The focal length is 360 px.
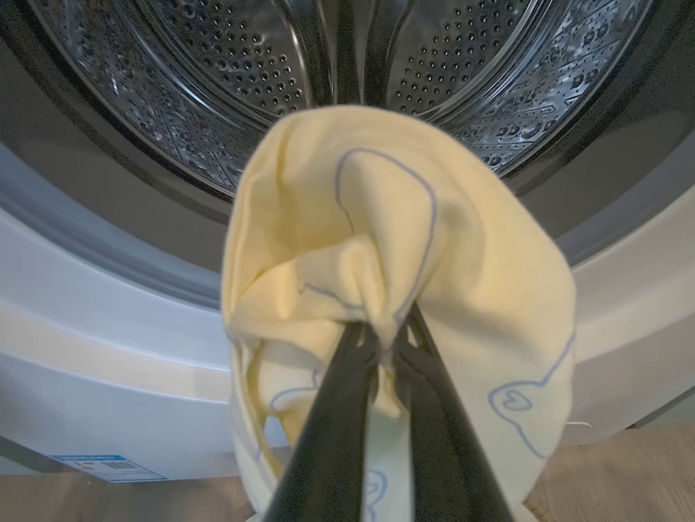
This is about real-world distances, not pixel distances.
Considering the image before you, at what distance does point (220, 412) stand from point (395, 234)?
0.817 ft

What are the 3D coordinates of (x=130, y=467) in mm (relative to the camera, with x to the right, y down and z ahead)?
(-226, 216, 394)

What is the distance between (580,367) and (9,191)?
0.327 metres

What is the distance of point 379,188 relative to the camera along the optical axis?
0.089 meters

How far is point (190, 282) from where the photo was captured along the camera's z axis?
7.65 inches

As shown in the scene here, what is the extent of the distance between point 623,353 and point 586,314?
0.049m

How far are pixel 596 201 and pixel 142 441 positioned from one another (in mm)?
387

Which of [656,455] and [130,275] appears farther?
[656,455]

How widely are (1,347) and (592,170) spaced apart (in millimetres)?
324

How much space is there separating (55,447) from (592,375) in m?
0.462

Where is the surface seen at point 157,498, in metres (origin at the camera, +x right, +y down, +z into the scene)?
(-0.223, 0.280, 0.442)

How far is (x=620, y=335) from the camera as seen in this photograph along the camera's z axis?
8.30 inches

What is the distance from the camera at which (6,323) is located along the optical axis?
0.669ft

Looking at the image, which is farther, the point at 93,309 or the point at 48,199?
the point at 93,309

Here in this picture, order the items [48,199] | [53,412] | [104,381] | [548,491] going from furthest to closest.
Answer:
[548,491], [53,412], [104,381], [48,199]

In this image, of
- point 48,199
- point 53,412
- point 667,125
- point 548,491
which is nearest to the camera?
point 667,125

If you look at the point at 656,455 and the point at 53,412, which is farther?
the point at 656,455

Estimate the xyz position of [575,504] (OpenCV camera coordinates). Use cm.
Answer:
(27.7, 29.9, 40.0)

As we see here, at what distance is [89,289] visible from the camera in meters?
0.193

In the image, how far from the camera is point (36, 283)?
0.189 metres

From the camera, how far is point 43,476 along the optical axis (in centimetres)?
47.0

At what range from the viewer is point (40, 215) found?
6.12 inches

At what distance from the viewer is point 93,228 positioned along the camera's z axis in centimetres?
16.7
